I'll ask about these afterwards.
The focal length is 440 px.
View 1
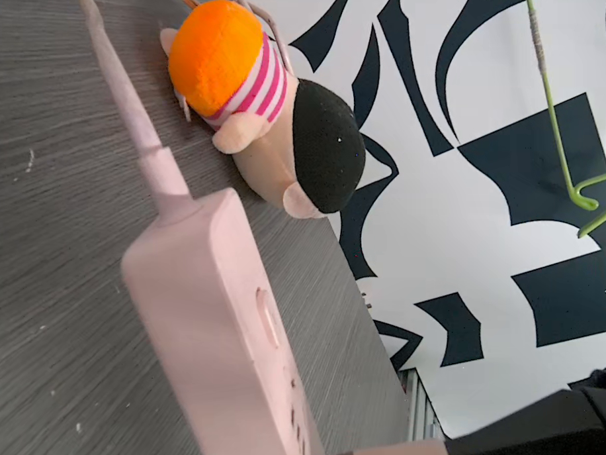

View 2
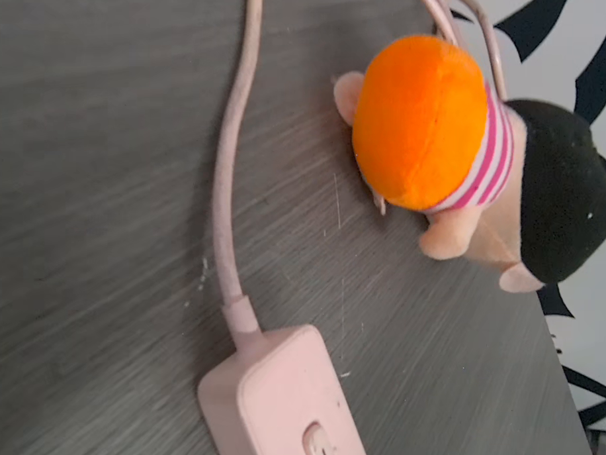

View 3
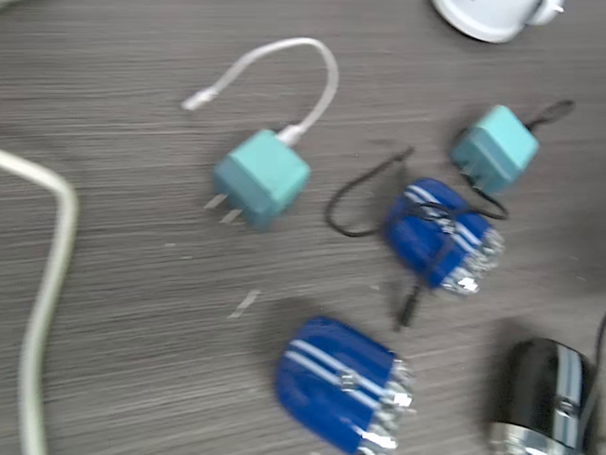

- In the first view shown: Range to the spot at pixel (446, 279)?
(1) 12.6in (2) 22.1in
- (2)
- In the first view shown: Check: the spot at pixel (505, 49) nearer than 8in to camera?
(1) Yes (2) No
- (2)
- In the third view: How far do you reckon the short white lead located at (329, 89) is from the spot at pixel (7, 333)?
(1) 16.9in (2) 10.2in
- (2)
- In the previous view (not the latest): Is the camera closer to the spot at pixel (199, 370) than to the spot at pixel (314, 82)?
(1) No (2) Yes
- (2)
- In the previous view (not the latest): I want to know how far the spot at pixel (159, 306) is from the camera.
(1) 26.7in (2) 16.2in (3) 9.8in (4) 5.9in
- (4)
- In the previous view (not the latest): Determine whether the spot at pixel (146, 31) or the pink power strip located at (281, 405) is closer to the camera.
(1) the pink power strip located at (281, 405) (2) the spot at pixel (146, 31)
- (1)
